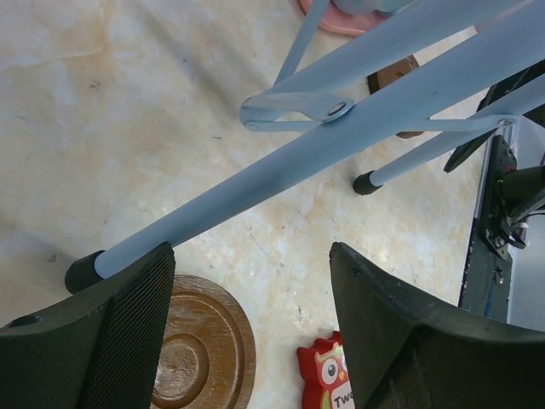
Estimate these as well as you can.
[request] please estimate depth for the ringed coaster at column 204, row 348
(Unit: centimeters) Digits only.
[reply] 22.1
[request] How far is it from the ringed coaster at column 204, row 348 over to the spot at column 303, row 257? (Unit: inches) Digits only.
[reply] 4.3
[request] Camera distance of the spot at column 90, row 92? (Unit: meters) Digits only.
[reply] 0.204
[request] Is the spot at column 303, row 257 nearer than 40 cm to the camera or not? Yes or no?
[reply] Yes
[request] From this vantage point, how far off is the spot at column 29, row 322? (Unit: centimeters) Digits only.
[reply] 7.1
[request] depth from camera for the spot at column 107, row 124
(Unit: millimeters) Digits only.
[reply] 208
